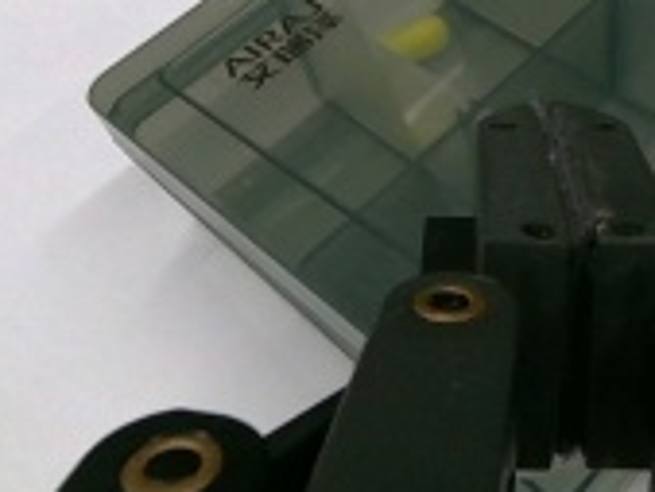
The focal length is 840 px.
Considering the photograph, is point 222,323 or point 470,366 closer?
point 470,366

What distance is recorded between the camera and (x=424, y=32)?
0.743 ft

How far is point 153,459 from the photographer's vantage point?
66 mm

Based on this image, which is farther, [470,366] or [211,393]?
[211,393]

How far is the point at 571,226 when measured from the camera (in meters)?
0.09

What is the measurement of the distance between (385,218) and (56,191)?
0.12 m

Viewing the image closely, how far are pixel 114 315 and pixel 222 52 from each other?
6.9 cm

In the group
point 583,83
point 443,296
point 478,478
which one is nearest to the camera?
point 478,478

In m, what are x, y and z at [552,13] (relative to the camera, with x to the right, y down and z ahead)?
(0.057, -0.059, 0.205)

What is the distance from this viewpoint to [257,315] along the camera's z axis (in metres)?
0.21

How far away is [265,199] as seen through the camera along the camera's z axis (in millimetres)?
172

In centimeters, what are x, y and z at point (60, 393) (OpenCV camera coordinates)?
(-5.9, 3.3, 21.0)

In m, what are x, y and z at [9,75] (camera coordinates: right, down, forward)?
(-0.096, -0.053, 0.277)

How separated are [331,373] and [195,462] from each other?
5.00 inches

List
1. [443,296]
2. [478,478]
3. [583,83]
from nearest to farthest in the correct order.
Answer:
[478,478], [443,296], [583,83]

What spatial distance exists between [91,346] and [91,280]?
1.9 cm

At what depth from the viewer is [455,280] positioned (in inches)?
3.04

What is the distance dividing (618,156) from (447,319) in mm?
36

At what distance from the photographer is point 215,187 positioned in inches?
6.94

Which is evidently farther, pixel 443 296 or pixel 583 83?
pixel 583 83

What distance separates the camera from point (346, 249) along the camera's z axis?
159mm

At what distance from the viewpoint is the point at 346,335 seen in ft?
0.54

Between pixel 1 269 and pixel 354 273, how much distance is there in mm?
117
